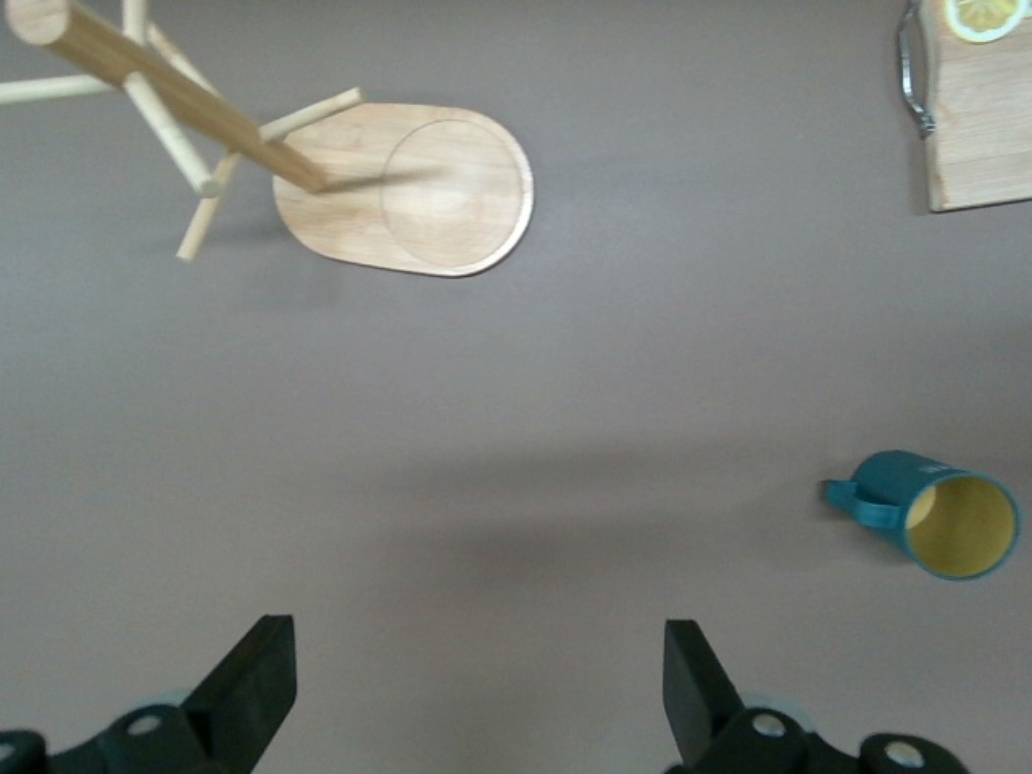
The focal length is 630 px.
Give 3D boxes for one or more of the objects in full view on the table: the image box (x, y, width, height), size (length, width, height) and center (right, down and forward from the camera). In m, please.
- blue mug: [824, 450, 197, 130], [0.114, 0.085, 0.086], [0.329, 0.093, 0.495] m

